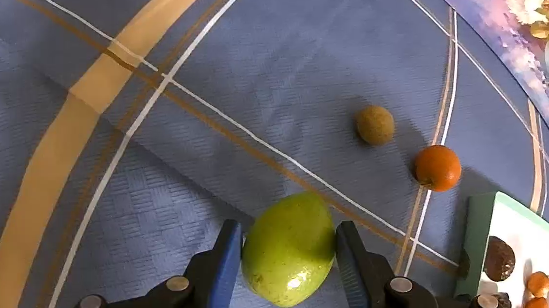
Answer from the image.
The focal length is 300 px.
- Any idea how wide the green fruit at (x=289, y=244) is? Roughly is fine.
- Best guess: 36 mm.
- how far away is the green fruit at (x=289, y=244) from the camera in this shot
Roughly is fine.
- I'd say 108 mm.
